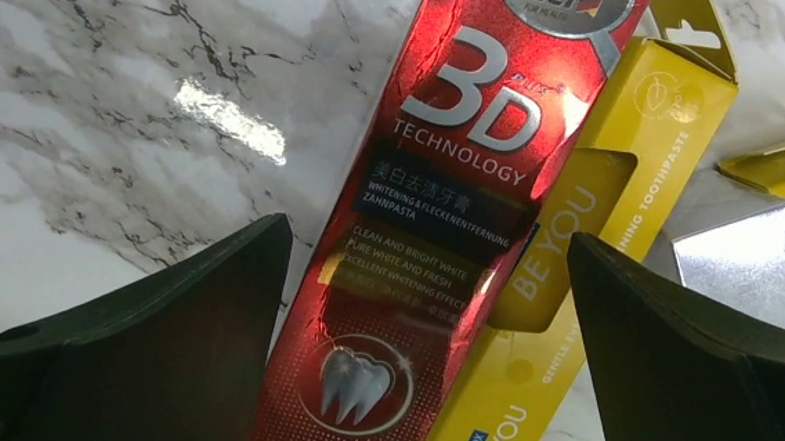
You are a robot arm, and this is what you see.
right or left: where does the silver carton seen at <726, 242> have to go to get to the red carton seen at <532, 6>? left
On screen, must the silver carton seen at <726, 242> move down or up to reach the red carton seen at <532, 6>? up
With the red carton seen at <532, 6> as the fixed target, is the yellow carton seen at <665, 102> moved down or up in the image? up
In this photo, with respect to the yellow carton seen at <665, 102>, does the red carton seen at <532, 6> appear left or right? left
